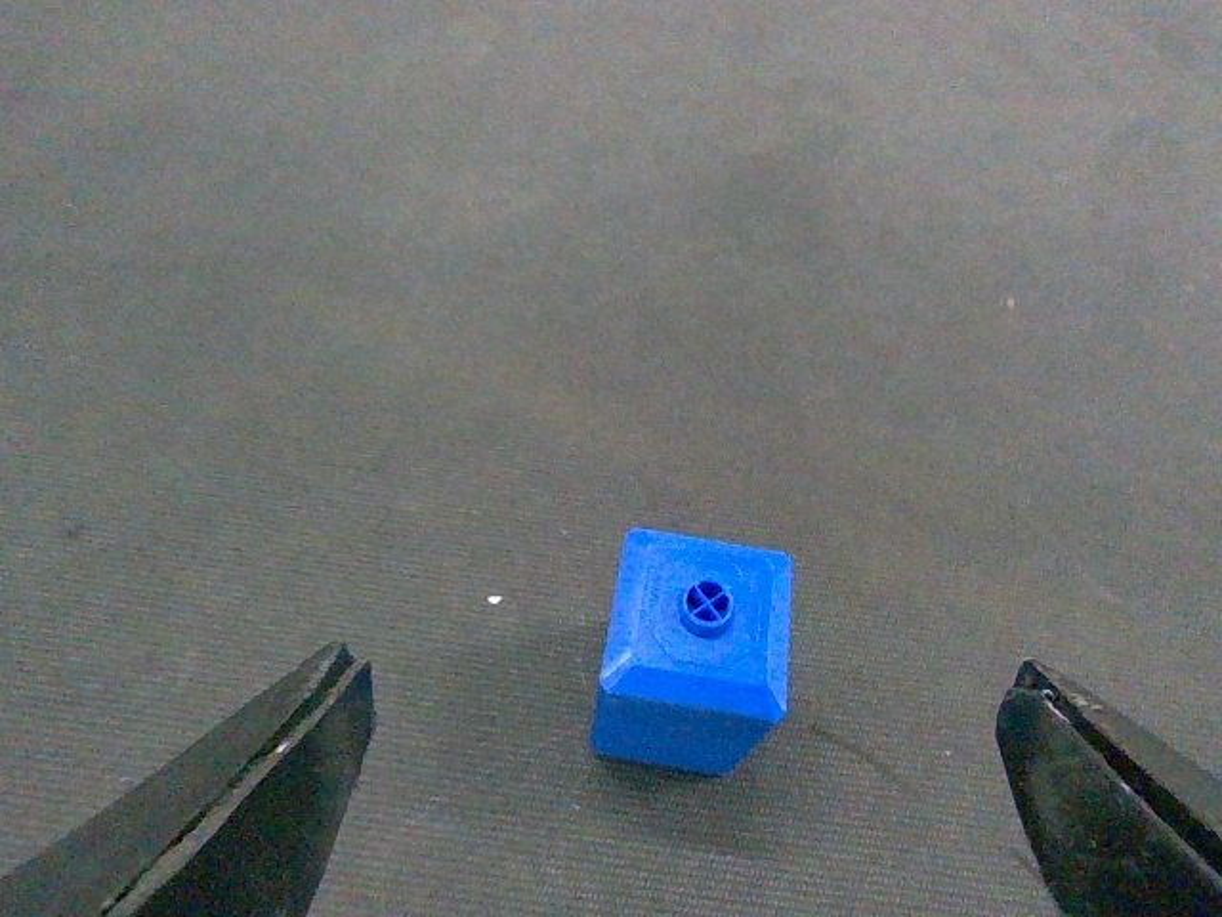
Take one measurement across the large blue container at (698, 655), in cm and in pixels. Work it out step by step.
Real span: about 4.3 cm
Edges: (608, 640), (787, 670)
Apparent span = sqrt((787 - 608)^2 + (670 - 640)^2) = 181 px
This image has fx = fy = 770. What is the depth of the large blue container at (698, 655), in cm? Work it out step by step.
Depth = focal length * real span / apparent span = 770 * 4.3 / 181 = 18.3 cm
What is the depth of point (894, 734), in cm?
24.6
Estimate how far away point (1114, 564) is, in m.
0.29
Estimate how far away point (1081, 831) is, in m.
0.08
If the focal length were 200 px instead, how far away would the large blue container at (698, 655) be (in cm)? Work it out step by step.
Depth = focal length * real span / apparent span = 200 * 4.3 / 181 = 4.8 cm
